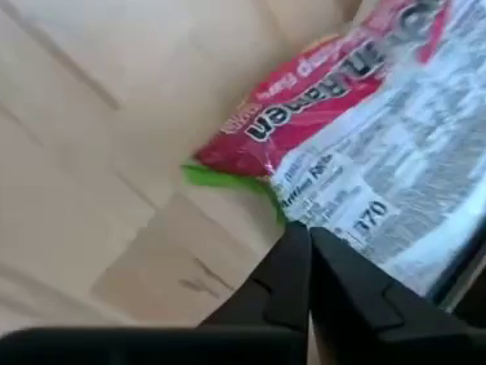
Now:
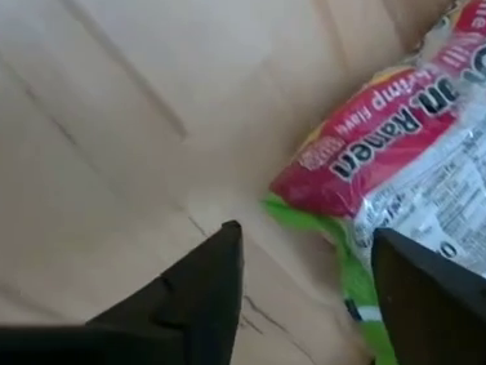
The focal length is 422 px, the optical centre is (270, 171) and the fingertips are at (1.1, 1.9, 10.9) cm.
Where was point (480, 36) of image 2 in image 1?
out of view
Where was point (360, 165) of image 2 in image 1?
[274, 127]
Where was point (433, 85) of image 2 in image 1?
[359, 49]
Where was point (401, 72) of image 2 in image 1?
[330, 39]
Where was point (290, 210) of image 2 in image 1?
[211, 173]
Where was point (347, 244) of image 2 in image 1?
[273, 205]
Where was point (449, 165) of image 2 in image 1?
[376, 126]
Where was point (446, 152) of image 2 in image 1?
[371, 113]
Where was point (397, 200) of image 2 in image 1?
[322, 162]
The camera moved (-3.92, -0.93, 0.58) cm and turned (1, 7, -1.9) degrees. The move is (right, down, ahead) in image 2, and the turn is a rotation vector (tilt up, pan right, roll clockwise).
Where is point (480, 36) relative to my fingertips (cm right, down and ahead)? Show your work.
Match in image 1: out of view, so can't triangulate
Estimated depth ~ 13.5 cm
Right of the camera = (x - centre x) * depth / focal length = (480 - 270) * 13.5 / 422 = 6.7 cm
Down from the camera = (y - centre y) * depth / focal length = (36 - 171) * 13.5 / 422 = -4.3 cm
Offset = (right, down, depth) - fingertips = (6.7, -4.3, 13.5) - (1.1, 1.9, 10.9) = (5.6, -6.2, 2.6) cm
Between the fingers? no
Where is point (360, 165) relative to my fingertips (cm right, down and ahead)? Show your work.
Match in image 1: (274, 127)
Lens distortion: small
Corrected for the turn = (274, 127) rotated by (-1, -7, 1.9) degrees = (224, 133)
Parallax in x = 224 - 360 = -136 px
Pixels from centre = 224 - 270 = -46 px
Depth = (focal length * move right - pixels from centre * move ahead) / parallax = (422 * (-3.92) - (-46) * 0.58) / (-136) = (-1654.24 - (-26.68)) / (-136) = -1627.56 / (-136) = 12.0 cm
Right of the camera = (x - centre x) * depth / focal length = (360 - 270) * 12.0 / 422 = 2.6 cm
Down from the camera = (y - centre y) * depth / focal length = (165 - 171) * 12.0 / 422 = -0.2 cm
Offset = (right, down, depth) - fingertips = (2.6, -0.2, 12.0) - (1.1, 1.9, 10.9) = (1.5, -2.1, 1.1) cm
Between the fingers? no
